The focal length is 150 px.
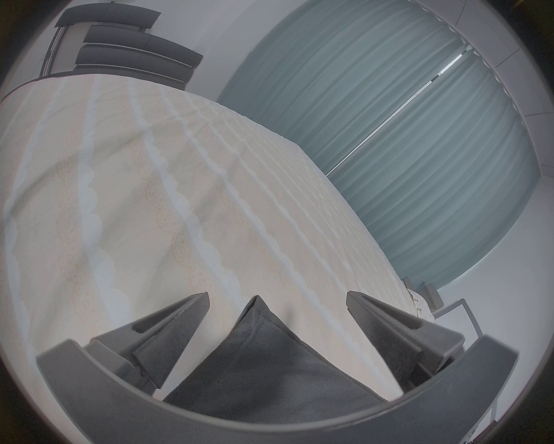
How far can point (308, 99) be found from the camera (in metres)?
1.114

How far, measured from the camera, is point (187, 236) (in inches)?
4.38

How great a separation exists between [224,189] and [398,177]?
4.544ft

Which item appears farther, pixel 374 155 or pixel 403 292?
pixel 374 155

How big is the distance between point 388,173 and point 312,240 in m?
1.236

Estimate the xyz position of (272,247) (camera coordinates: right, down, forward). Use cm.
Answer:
(-0.4, 3.1, 17.5)

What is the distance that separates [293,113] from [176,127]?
139.3cm

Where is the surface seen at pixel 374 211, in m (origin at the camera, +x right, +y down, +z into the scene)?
(0.856, -0.086, 1.164)

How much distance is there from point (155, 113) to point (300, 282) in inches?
12.99

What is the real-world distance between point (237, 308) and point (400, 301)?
78.6cm

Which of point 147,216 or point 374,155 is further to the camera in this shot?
point 374,155

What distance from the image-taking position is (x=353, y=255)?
1.209 ft

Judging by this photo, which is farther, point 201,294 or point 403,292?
point 403,292

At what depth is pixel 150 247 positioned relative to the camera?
0.086m

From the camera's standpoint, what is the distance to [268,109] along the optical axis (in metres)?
1.305

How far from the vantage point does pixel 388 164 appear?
1.004 m

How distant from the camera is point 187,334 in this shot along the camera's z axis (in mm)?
62

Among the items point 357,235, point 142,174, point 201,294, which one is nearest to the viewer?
point 201,294

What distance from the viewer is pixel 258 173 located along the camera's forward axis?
0.883 ft

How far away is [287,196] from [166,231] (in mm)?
229

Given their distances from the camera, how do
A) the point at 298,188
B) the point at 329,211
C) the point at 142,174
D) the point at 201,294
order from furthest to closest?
the point at 329,211
the point at 298,188
the point at 142,174
the point at 201,294

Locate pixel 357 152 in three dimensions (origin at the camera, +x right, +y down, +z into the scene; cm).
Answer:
(67.8, -57.7, 109.4)

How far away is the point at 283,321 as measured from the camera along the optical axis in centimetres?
12.2
